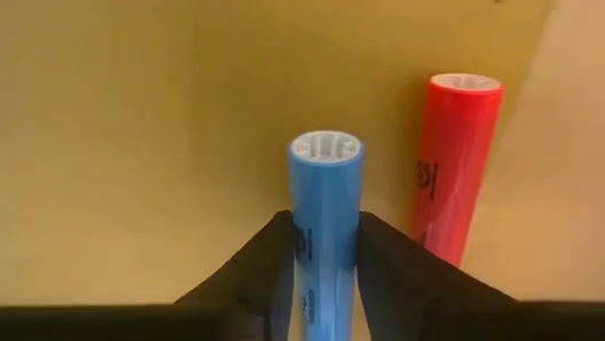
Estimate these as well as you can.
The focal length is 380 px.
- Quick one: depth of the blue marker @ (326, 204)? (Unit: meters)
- 0.089 meters, roughly.
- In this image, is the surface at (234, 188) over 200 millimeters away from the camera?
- nope
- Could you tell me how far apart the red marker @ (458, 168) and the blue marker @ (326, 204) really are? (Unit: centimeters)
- Just about 3.8 centimeters.
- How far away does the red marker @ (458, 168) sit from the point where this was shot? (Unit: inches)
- I'd estimate 3.9 inches.
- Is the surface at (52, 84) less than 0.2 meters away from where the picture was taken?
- yep
